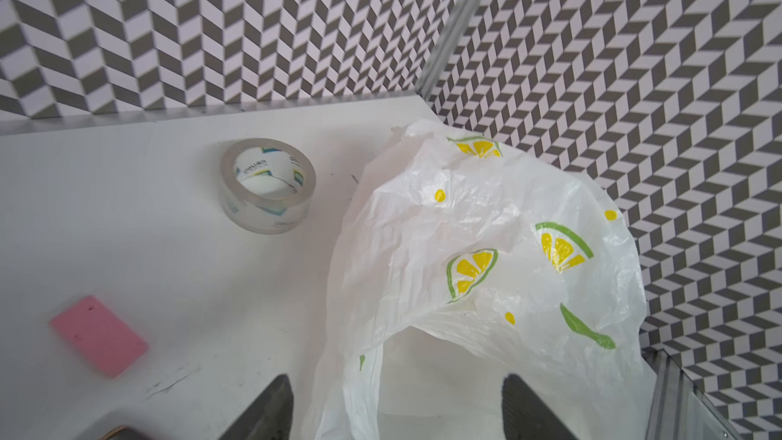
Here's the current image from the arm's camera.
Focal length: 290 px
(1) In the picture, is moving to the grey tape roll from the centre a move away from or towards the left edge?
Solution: towards
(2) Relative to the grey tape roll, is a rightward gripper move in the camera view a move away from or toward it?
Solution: away from
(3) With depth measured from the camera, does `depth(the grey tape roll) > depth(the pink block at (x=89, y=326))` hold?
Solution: yes
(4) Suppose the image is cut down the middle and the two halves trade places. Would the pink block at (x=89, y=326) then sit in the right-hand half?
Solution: yes
